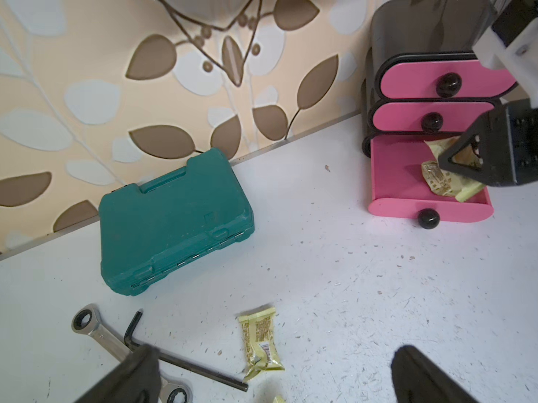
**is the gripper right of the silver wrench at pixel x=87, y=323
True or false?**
true

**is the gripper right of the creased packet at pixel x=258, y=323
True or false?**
true

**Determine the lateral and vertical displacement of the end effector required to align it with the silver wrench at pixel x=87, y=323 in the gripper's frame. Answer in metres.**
0.288 m left, 0.213 m down

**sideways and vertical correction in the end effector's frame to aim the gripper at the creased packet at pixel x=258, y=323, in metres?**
0.027 m left, 0.186 m down

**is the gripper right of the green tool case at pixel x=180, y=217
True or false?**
true

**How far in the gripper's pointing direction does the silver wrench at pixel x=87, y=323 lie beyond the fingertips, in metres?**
0.201 m

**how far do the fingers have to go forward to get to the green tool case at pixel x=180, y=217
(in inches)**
11.7 in

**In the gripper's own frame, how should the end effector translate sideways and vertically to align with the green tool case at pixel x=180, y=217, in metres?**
0.160 m left, 0.092 m down

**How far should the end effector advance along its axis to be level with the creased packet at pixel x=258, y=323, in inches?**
7.0 in

